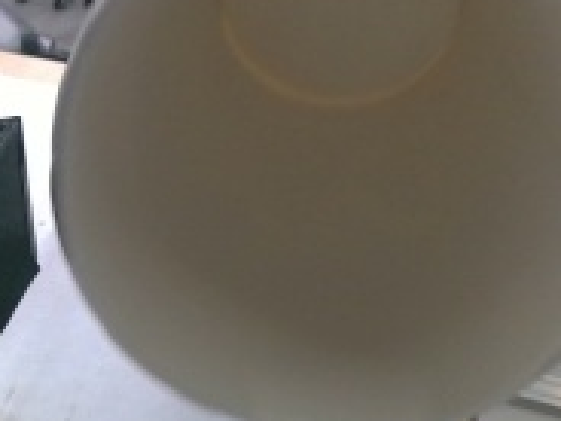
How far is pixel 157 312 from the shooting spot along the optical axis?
3.91 inches

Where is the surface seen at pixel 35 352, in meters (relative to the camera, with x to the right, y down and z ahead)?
(-0.095, 0.054, 0.254)

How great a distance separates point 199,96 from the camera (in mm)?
121

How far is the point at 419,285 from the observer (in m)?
0.112

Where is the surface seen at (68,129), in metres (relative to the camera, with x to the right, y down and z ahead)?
(-0.028, -0.011, 0.086)

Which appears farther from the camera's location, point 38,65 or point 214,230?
point 38,65

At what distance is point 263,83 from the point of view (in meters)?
0.137

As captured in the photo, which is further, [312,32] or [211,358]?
[312,32]

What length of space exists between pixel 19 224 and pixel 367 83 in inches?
3.09

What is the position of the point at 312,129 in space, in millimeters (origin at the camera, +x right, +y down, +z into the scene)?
(6, -17, 137)

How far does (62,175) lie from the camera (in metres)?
0.088

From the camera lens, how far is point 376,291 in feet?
0.375

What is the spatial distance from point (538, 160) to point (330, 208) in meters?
0.040

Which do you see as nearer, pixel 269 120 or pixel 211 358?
pixel 211 358

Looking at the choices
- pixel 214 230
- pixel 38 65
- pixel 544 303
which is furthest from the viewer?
pixel 38 65

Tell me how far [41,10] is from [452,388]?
126.63 inches

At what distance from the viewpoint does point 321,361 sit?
10.6cm

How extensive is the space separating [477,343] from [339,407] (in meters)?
0.022

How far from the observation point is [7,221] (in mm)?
90

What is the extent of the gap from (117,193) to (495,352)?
5.9cm

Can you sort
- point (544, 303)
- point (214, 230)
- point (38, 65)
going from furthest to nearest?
point (38, 65) → point (214, 230) → point (544, 303)

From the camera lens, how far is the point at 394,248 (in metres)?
0.119

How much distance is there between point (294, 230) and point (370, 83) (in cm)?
3.9
